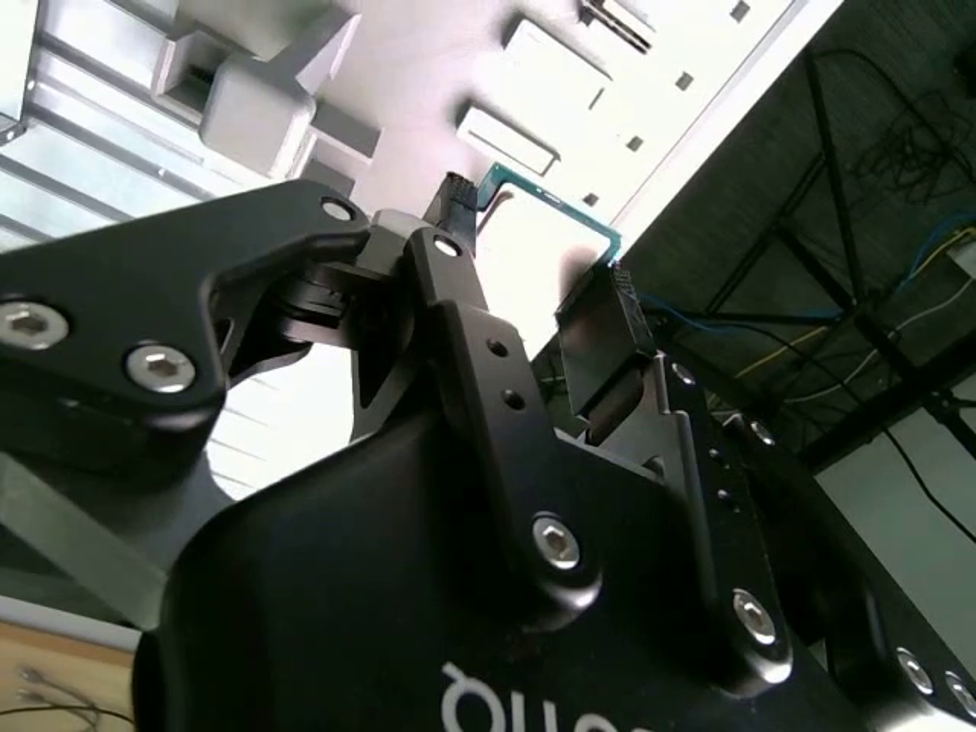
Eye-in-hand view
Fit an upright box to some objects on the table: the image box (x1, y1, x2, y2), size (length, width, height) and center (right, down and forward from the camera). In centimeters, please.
1. gray metal bracket: [151, 6, 381, 178]; [9.5, 6.7, 14.6]; [-10.4, -10.9, 25.3] cm
2. white rectangular block: [503, 20, 612, 111]; [5.3, 2.5, 1.7]; [3.2, -15.2, 30.7] cm

